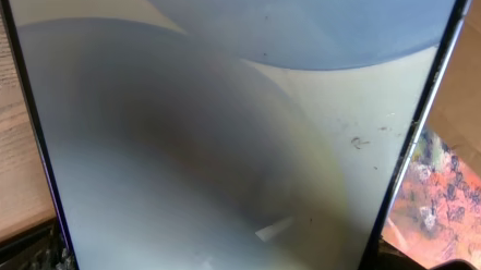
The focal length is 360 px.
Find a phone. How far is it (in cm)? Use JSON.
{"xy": [231, 52], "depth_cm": 6.0}
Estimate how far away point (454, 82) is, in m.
0.793
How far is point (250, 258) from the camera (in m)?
0.085
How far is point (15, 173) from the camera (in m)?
0.243
